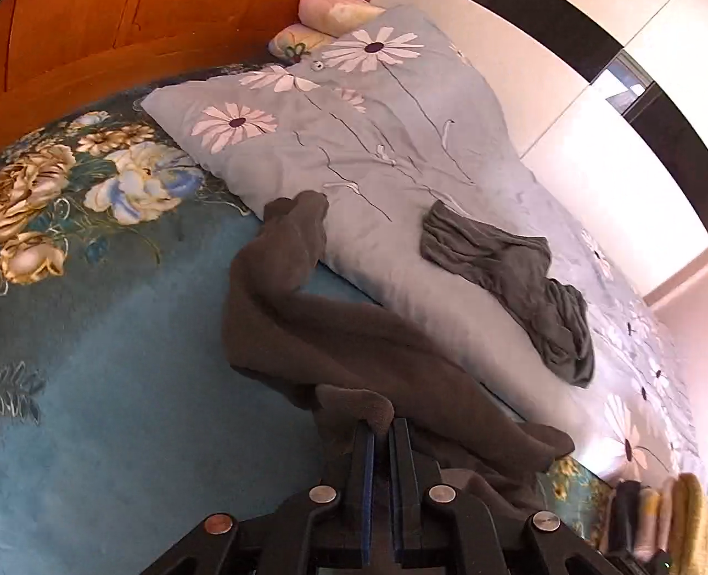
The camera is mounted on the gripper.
How much farther away does the pale daisy quilt seen at (371, 133) sit than the blue floral blanket seen at (96, 391)?
[1] 289.5 centimetres
[2] 150.8 centimetres
[3] 78.5 centimetres
[4] 40.9 centimetres
[4]
Tell me how far into the scene point (226, 441) sits, measured from the camera.
[1] 27.4 centimetres
[2] 2.8 centimetres
[3] 6.1 centimetres
[4] 12.9 centimetres
[1]
How far is the pale daisy quilt seen at (371, 133) to the blue floral blanket seen at (96, 391)?
[1] 64.4 centimetres
[2] 9.2 centimetres
[3] 33.6 centimetres
[4] 17.5 centimetres
[1]
Where along the depth axis is point (527, 355), counting from the camera?
[1] 167.9 centimetres
[2] 48.1 centimetres
[3] 25.7 centimetres
[4] 89.9 centimetres
[2]
Work out which of point (456, 295) and point (241, 245) is closer to the camera.
[1] point (241, 245)
[2] point (456, 295)
[1]
Need the closer of point (131, 325) and point (577, 147) to the camera.
[1] point (577, 147)
[2] point (131, 325)
[2]
Quick one: depth of point (487, 258)?
[1] 54.2 centimetres
[2] 18.9 centimetres
[3] 32.0 centimetres
[1]
